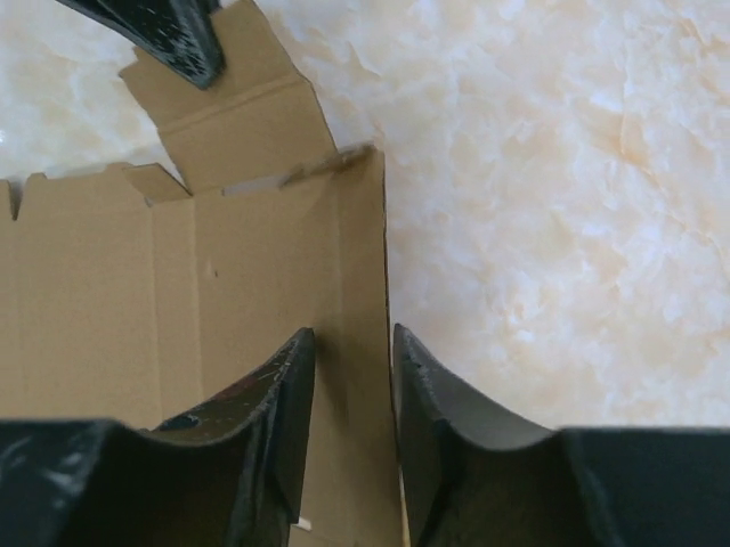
**Question:** Between the spot at pixel x=453, y=370 and the spot at pixel x=270, y=144, what's closest to the camera?
**Answer:** The spot at pixel x=270, y=144 is closer.

**Question:** Compare the depth of the spot at pixel x=89, y=317 and the spot at pixel x=630, y=357. Which is farther?
**Answer:** The spot at pixel x=630, y=357 is deeper.

**Question:** Estimate the camera's range to the spot at pixel x=449, y=396. I need it in mm.
**Answer:** It's 90 mm away.

**Question:** How far away does the spot at pixel x=606, y=268 sit from the point where this was shot, in mm?
**Answer:** Looks like 292 mm.

**Question:** How far would I have to move to get from the spot at pixel x=630, y=357 to the spot at pixel x=606, y=268 in a straight line, in mm?
**Answer:** Around 63 mm.

